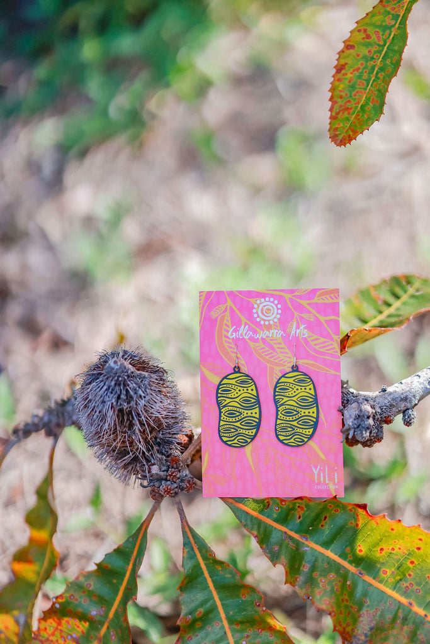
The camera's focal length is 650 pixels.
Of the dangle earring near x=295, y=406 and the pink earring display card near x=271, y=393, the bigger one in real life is the pink earring display card.
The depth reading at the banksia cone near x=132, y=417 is 398 millimetres.
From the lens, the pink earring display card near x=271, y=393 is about 410 millimetres away.
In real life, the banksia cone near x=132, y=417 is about 96 millimetres long.
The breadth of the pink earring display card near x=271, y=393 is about 87 millimetres.
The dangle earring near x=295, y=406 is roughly 26 millimetres across.
